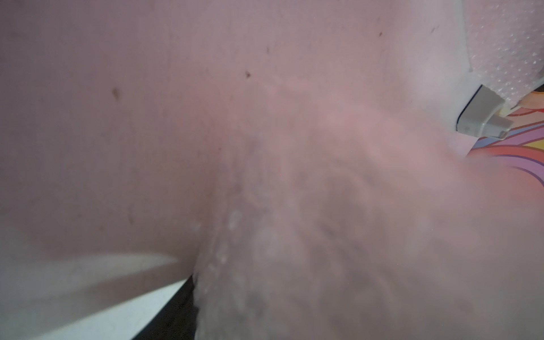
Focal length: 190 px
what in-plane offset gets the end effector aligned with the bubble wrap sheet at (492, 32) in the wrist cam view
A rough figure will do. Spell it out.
Right eighteen centimetres; up eleven centimetres

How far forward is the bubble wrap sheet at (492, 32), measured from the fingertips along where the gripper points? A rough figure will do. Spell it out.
Twelve centimetres

